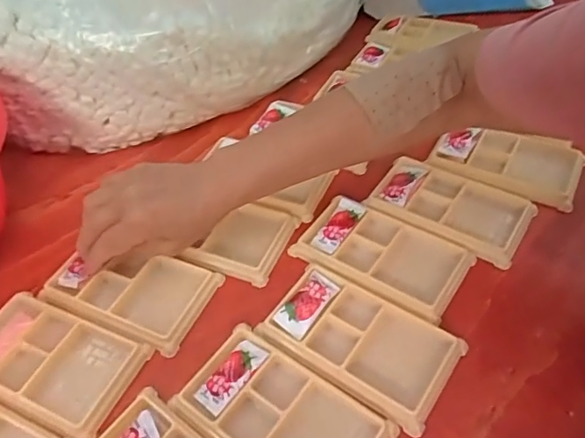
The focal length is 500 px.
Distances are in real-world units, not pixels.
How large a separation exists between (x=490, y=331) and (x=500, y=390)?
0.045 m

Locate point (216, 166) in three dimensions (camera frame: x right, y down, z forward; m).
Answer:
(-0.061, -0.042, 0.402)

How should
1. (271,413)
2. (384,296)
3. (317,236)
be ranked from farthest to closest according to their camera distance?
(317,236) → (384,296) → (271,413)

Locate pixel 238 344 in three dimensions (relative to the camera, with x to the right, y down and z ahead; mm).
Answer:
(-41, 94, 372)

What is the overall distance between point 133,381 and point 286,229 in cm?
17.5

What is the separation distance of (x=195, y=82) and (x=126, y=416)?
32.6 centimetres

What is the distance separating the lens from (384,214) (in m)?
0.444

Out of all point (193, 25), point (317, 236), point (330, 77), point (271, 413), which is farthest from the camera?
point (330, 77)

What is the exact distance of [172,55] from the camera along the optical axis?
0.486 m

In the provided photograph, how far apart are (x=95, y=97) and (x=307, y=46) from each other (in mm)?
245

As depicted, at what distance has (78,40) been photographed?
47.3 centimetres

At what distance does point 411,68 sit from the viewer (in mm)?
387

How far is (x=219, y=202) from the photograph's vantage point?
0.407 m

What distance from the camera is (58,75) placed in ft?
1.587

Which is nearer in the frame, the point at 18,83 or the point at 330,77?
the point at 18,83

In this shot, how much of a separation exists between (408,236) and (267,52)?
26.0 centimetres

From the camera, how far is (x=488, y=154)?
0.489 metres

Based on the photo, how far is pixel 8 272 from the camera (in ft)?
1.446

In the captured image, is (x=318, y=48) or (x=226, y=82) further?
(x=318, y=48)

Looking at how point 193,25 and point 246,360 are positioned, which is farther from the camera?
point 193,25

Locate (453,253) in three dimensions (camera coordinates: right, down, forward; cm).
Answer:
(13.4, 2.9, 41.4)

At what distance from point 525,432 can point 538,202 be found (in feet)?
0.684

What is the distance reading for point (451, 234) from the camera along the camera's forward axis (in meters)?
0.426
